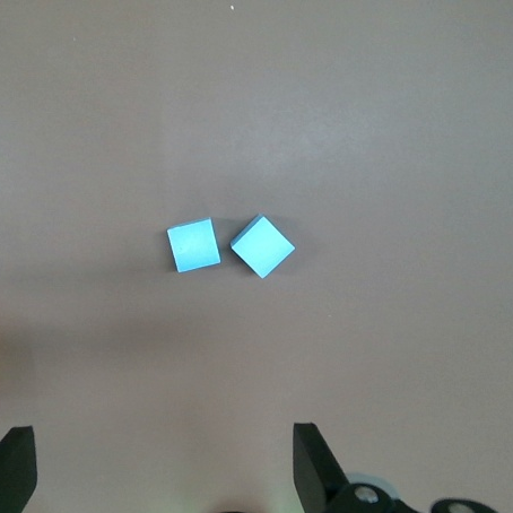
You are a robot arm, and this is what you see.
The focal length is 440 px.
Prompt: From the fingertips, how would one move along the gripper's axes to arrive at the light blue block at <262, 248>?
Response: 10.7 cm right; 4.4 cm up; 42.8 cm forward

